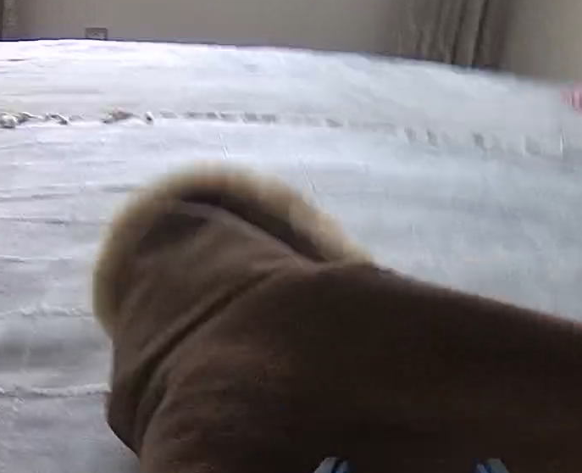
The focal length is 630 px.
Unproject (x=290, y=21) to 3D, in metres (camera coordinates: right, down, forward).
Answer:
(-0.028, -0.845, 2.389)

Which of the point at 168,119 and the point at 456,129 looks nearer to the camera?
the point at 168,119

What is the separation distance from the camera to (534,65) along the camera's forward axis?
2.330 meters

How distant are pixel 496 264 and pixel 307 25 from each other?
209.1 centimetres

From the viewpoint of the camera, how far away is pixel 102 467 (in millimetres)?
260

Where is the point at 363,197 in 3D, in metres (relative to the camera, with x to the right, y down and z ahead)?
(0.068, -0.038, 0.602)

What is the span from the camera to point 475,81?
1410 millimetres

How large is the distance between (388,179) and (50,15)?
6.526 ft

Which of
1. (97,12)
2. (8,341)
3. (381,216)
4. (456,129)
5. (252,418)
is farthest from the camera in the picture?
(97,12)

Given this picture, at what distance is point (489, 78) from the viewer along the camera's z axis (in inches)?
59.64

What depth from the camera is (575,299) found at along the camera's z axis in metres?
0.466

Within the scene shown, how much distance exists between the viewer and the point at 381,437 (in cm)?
15.7

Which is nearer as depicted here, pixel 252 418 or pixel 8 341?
pixel 252 418

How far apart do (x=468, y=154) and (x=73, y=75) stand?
0.645 metres

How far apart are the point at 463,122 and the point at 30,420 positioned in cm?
84.2

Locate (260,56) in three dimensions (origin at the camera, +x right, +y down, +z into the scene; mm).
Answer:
(-73, -378, 1290)

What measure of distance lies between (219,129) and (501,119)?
1.773 feet

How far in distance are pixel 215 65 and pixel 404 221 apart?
2.338 feet

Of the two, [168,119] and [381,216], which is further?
[168,119]

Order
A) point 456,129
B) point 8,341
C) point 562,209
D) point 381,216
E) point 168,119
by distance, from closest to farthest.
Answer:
point 8,341 < point 381,216 < point 562,209 < point 168,119 < point 456,129

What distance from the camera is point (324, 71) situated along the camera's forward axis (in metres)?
1.220

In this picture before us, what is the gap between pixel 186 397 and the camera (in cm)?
16.9

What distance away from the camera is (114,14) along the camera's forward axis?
7.338ft
